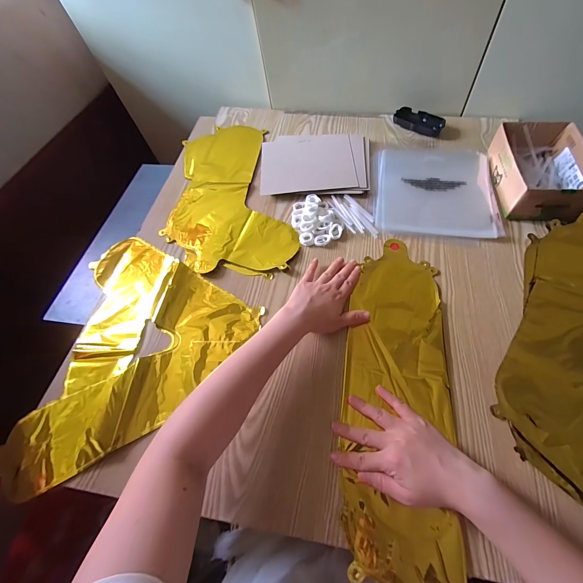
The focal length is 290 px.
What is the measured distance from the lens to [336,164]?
592 millimetres

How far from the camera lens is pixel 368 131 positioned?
25.76 inches

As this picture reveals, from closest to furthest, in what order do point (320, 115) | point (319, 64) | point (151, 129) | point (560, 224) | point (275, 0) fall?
1. point (560, 224)
2. point (275, 0)
3. point (319, 64)
4. point (320, 115)
5. point (151, 129)

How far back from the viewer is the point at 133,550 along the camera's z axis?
243mm

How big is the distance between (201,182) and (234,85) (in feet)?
1.385

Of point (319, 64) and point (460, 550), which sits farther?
point (319, 64)

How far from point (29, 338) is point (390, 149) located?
989 mm

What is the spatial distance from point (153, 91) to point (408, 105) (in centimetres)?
73.0

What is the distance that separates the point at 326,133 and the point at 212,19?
1.428 ft

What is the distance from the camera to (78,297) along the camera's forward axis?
556 millimetres

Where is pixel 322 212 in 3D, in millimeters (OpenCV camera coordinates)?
(59, -147, 528)

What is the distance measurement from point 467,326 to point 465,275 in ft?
0.291

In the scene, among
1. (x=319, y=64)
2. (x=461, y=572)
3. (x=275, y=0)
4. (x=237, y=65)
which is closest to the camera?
(x=461, y=572)

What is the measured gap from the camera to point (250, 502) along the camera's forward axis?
355mm

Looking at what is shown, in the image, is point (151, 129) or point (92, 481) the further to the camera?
point (151, 129)

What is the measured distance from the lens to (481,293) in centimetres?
43.7

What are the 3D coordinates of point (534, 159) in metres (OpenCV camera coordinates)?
(0.470, -0.255, 0.520)

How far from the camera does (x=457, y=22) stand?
51.0cm

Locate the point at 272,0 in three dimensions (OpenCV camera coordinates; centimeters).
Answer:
(-3.5, -56.3, 53.7)

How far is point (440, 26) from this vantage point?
521 millimetres

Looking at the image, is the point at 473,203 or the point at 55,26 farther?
the point at 55,26

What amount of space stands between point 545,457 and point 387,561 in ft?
0.709

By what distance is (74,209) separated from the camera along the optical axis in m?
0.947
